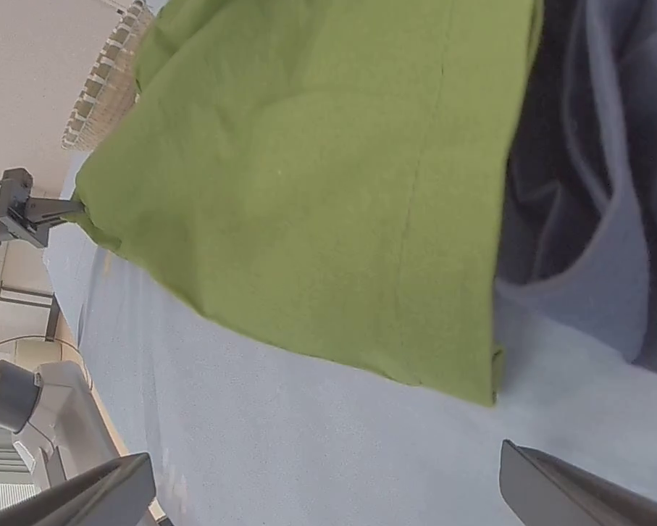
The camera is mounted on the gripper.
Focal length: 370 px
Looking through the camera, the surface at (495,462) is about 9.8 cm away.
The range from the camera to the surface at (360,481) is 12.8 cm.
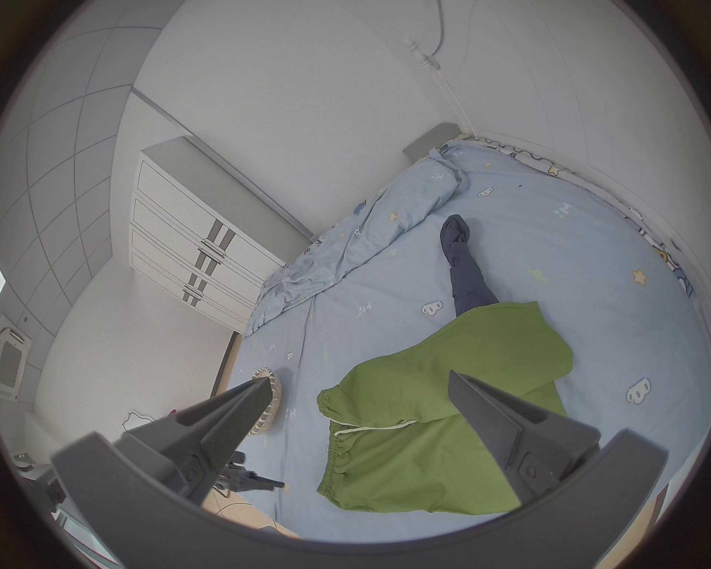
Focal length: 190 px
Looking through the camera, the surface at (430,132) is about 111.0 cm away.
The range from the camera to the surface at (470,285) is 34.0 cm.
